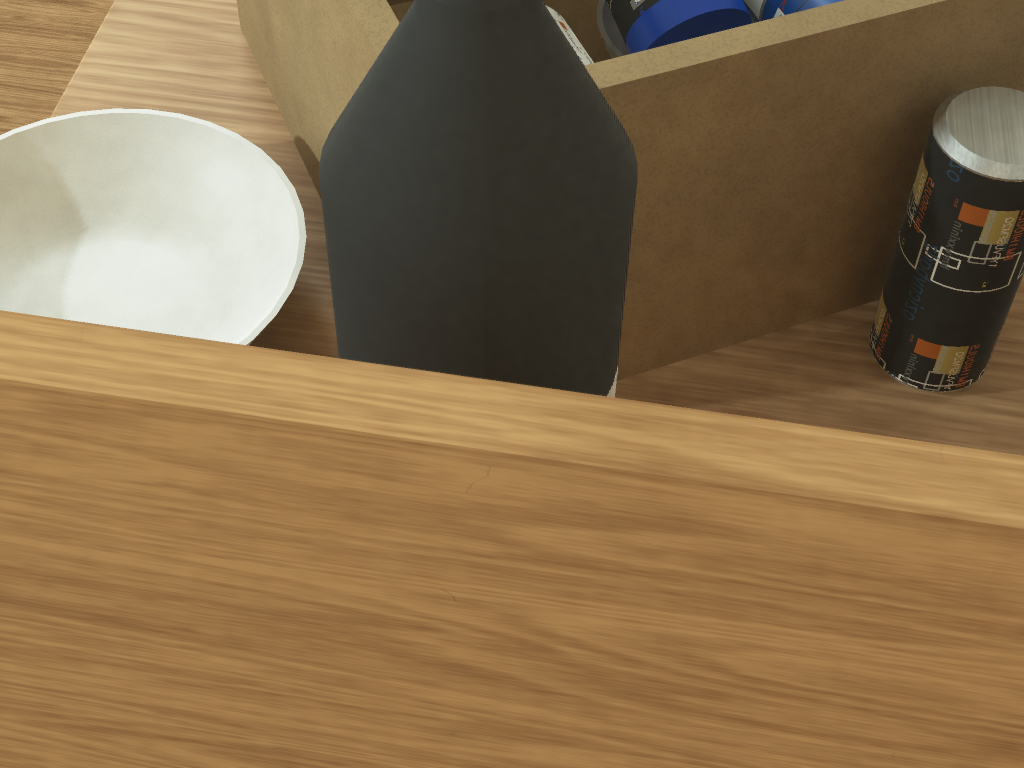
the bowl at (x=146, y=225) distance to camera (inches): 28.7
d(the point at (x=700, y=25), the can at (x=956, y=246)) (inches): 6.8
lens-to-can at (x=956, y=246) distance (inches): 23.8
